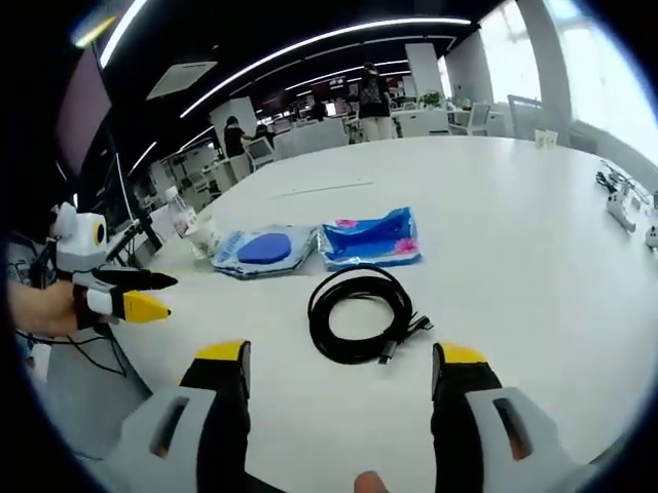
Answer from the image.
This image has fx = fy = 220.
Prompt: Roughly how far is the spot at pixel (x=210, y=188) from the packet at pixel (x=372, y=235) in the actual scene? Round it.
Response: around 500cm

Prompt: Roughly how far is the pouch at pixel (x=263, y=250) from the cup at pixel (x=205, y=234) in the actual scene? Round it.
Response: around 13cm

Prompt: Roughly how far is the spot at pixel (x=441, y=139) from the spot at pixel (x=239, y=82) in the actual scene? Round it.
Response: around 548cm

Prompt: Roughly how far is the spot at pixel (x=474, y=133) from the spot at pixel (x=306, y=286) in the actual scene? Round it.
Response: around 287cm

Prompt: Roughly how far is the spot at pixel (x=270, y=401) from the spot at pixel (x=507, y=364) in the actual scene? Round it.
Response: around 22cm

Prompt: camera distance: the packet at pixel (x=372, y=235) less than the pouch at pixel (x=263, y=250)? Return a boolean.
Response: true

